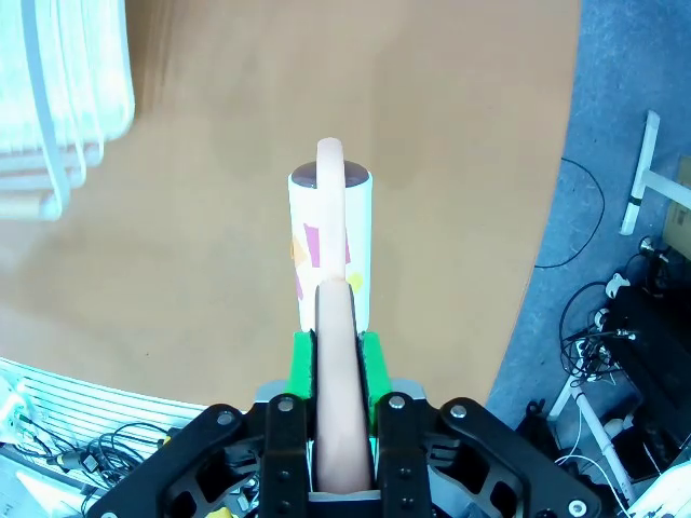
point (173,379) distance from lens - 46.4 cm
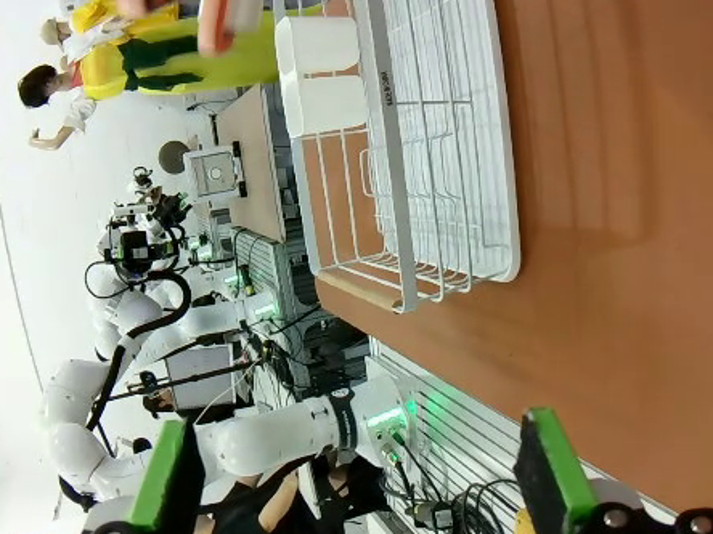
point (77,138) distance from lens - 403.6 cm
